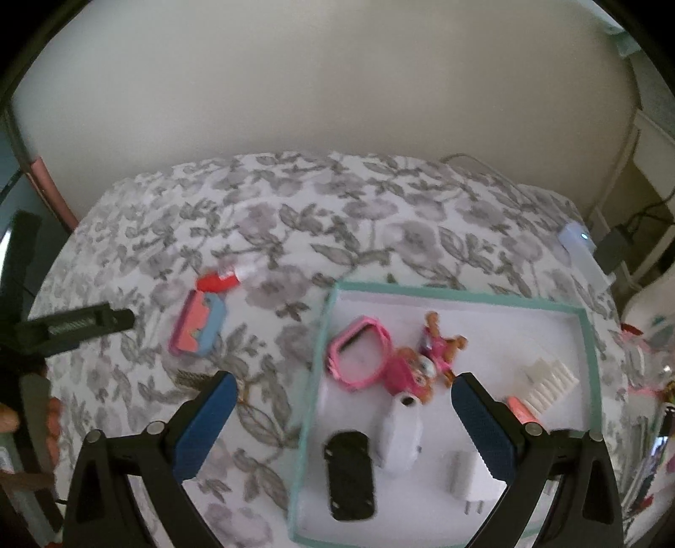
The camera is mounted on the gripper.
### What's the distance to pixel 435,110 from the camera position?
around 0.344 m

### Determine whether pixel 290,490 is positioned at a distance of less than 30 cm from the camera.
yes

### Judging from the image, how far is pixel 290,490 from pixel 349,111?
around 0.547 m

